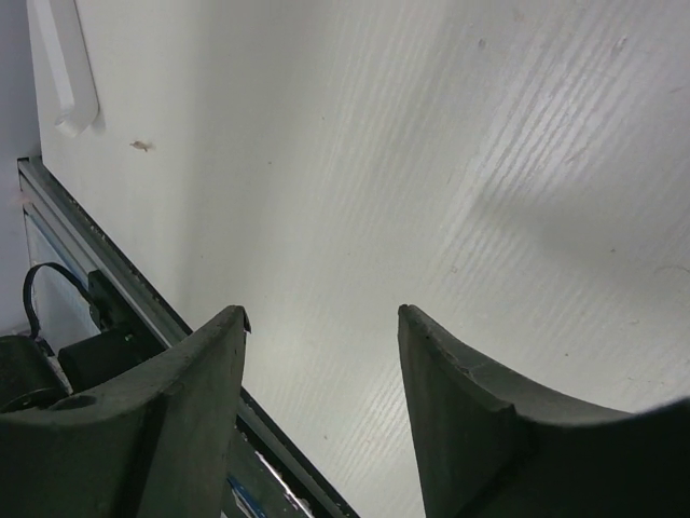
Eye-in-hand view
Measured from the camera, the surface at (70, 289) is 54.4cm away.
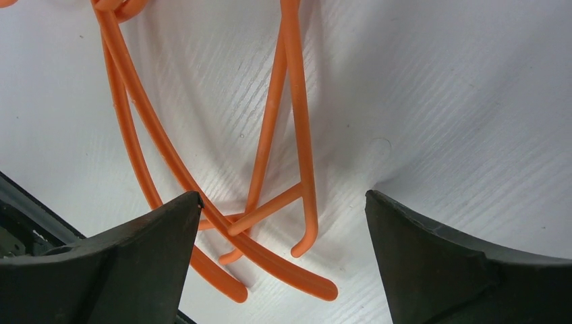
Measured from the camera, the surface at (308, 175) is 14.4cm away.
